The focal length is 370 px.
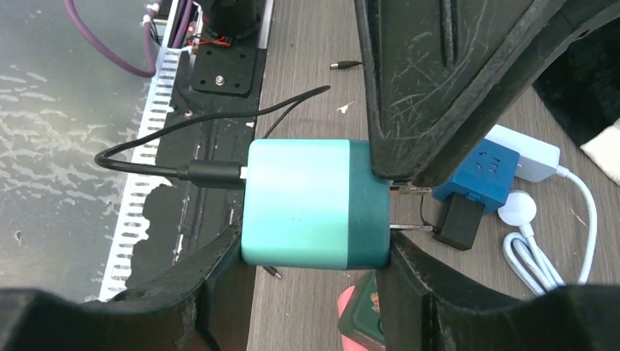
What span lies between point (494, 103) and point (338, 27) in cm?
38.9

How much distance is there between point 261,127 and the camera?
1.416 ft

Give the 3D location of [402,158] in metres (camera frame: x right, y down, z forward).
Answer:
(0.027, -0.005, 0.106)

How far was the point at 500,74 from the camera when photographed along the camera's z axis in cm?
9.5

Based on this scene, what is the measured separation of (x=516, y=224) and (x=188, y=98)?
387 millimetres

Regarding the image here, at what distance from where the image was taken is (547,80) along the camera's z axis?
0.440 metres

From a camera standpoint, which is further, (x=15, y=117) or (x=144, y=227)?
(x=15, y=117)

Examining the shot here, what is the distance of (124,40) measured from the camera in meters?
0.462

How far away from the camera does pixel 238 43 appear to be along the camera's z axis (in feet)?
1.496

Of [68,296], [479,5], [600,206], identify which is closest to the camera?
[479,5]

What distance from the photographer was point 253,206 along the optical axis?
4.46 inches

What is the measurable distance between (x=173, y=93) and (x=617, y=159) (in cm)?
51.4

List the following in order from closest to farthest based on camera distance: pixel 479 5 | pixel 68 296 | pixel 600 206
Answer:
1. pixel 479 5
2. pixel 68 296
3. pixel 600 206

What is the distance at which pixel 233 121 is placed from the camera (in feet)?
1.420

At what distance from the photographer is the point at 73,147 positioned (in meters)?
0.417

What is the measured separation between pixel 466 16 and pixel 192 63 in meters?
0.409

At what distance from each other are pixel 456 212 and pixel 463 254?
5.9cm

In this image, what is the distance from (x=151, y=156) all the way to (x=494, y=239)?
386 millimetres

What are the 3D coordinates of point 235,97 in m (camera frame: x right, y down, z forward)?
(-0.087, -0.091, 0.441)

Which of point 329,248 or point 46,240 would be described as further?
point 46,240

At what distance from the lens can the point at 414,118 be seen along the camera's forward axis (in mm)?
104

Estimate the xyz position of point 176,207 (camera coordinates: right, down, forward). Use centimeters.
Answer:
(-14.1, 3.4, 39.9)
